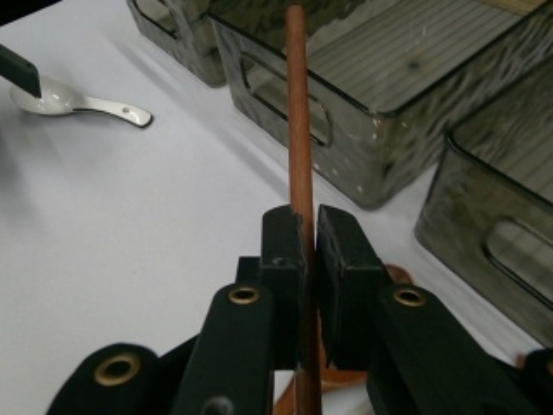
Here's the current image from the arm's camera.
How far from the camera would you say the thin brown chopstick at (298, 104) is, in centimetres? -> 11.5
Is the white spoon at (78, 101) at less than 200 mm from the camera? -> No
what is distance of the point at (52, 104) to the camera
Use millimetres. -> 318
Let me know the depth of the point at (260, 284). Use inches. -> 2.8
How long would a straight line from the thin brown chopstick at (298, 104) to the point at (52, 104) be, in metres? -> 0.291
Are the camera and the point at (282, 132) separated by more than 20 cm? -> Yes
